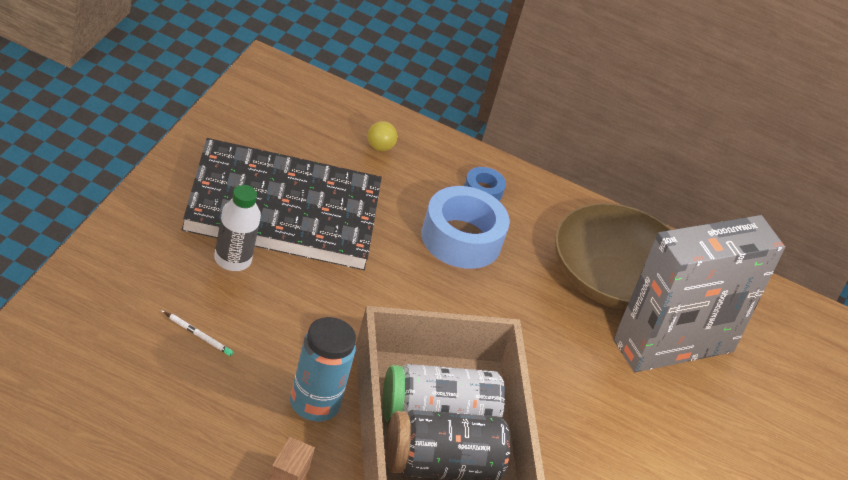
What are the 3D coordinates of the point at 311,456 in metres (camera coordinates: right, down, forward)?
(-0.133, 0.255, 2.085)

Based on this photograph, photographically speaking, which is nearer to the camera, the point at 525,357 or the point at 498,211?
the point at 525,357

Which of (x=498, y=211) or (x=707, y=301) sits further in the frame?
(x=498, y=211)

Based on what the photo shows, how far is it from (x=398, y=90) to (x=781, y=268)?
954 millimetres

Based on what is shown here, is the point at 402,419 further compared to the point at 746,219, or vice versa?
the point at 746,219

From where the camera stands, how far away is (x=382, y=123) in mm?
2532

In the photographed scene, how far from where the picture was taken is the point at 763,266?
228.2cm

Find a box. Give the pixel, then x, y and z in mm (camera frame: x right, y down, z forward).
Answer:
(697, 292), at (350, 67, 2262)

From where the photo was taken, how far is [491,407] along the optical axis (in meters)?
2.156

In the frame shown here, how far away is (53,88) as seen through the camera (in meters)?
3.693

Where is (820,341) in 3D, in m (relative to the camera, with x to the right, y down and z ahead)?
(0.551, 0.141, 2.460)

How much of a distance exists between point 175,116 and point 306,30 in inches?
17.80

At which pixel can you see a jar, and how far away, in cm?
(447, 445), 208.4 cm

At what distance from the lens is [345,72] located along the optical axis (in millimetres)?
3935

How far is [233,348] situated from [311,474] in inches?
8.37

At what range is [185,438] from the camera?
210.4cm

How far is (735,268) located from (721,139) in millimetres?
1170

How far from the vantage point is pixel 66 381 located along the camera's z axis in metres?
2.129

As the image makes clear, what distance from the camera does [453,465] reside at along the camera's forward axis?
209.1 cm
